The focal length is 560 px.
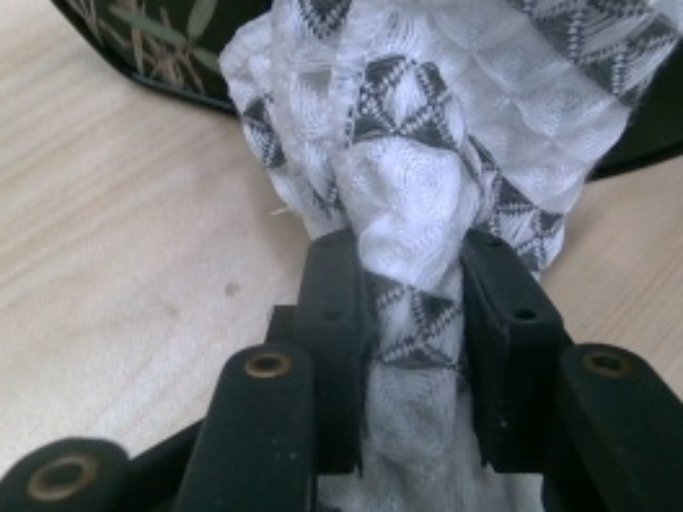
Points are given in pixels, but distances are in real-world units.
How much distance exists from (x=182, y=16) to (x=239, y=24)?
23 millimetres

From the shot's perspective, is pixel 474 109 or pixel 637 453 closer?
pixel 637 453

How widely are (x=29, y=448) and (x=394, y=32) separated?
0.376ft

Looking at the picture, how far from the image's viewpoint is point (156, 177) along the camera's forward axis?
5.76 inches

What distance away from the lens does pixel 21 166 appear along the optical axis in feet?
0.47

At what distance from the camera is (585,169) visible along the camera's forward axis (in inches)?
3.53

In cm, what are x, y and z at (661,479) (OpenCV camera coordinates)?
(2.9, 2.0, 5.1)

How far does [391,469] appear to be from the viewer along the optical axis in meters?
0.08

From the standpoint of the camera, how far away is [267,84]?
0.308 feet

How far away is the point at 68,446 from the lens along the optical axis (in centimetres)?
6.2

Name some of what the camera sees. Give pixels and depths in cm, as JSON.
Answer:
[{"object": "cloth", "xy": [412, 174], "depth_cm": 7.7}]

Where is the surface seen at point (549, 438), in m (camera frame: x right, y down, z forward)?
(0.028, 0.024, 0.075)

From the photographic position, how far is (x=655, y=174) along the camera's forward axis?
166 mm

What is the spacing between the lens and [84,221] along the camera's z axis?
140mm

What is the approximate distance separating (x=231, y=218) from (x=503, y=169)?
0.254ft

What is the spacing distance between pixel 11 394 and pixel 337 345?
3.70 inches

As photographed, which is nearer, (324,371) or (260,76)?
(324,371)
